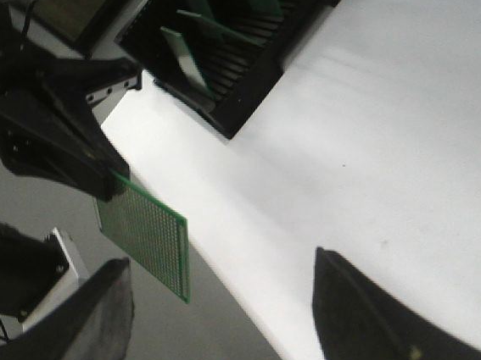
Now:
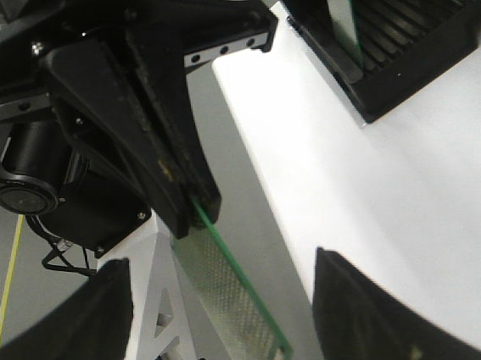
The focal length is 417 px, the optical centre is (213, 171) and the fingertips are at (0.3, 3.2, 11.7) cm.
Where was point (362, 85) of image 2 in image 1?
[217, 112]
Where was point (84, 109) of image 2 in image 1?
[23, 131]
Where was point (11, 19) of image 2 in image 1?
out of view
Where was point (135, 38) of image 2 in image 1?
[49, 84]
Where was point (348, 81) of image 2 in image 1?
[206, 112]
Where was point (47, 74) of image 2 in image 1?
out of view
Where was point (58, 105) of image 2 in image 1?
out of view
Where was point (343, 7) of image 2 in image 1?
[188, 61]
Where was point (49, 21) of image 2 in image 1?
out of view
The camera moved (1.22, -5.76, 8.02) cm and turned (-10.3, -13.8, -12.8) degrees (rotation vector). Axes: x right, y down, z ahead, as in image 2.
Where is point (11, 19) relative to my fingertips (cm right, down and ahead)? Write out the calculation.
Same point in image 1: out of view, so can't triangulate
Depth by eye ≈ 16.1 cm
Right of the camera = (x - centre x) × depth / focal length = (11 - 213) × 16.1 / 417 = -7.8 cm
Down from the camera = (y - centre y) × depth / focal length = (19 - 171) × 16.1 / 417 = -5.9 cm
Offset = (right, down, depth) - fingertips = (-7.8, -5.9, 16.1) - (0.3, 3.2, 11.7) = (-8.1, -9.1, 4.4) cm
Would the fingertips close on that exact spot? no
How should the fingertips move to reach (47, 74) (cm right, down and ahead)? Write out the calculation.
Same point in image 1: out of view, so can't triangulate
Depth by eye ≈ 14.6 cm
Right of the camera = (x - centre x) × depth / focal length = (47 - 213) × 14.6 / 417 = -5.8 cm
Down from the camera = (y - centre y) × depth / focal length = (74 - 171) × 14.6 / 417 = -3.4 cm
Offset = (right, down, depth) - fingertips = (-5.8, -3.4, 14.6) - (0.3, 3.2, 11.7) = (-6.1, -6.6, 2.9) cm
Would the fingertips close on that exact spot? no
